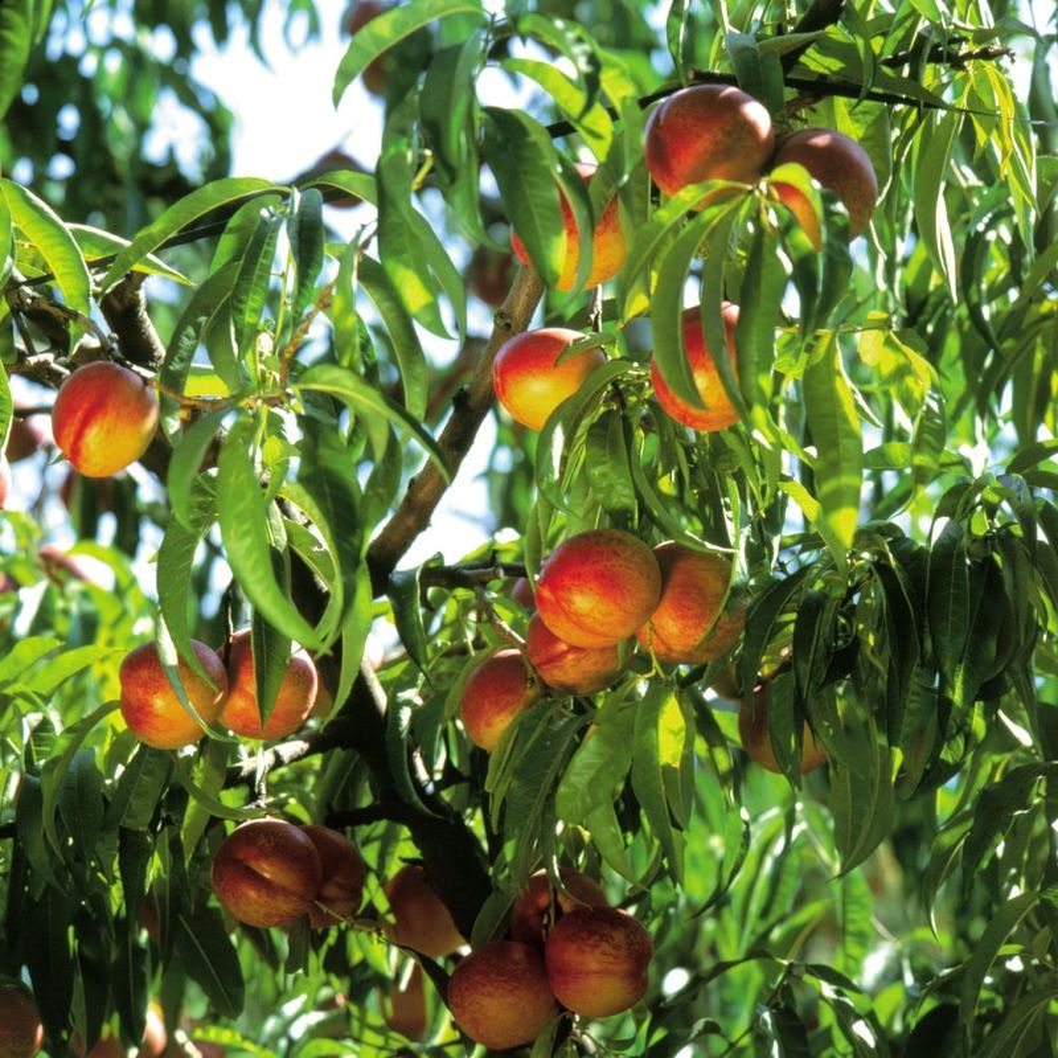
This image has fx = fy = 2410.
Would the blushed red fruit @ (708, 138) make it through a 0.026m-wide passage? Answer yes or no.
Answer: no
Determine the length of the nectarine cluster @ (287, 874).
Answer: 0.10m
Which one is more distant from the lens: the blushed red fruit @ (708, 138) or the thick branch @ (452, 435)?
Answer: the thick branch
